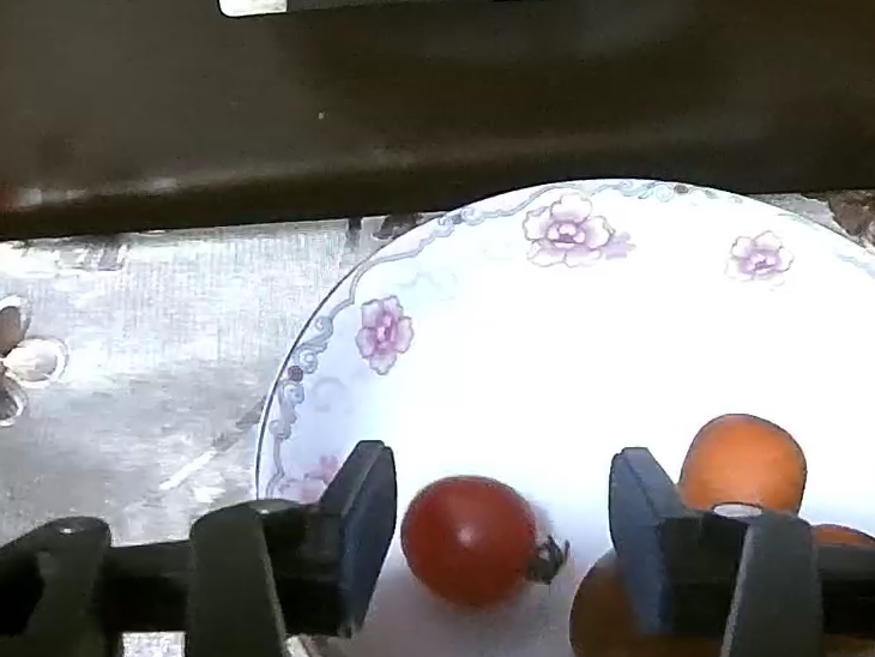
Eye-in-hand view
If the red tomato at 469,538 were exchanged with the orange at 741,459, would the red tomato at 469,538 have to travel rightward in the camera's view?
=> yes
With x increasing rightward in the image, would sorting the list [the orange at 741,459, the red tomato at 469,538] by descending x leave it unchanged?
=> yes
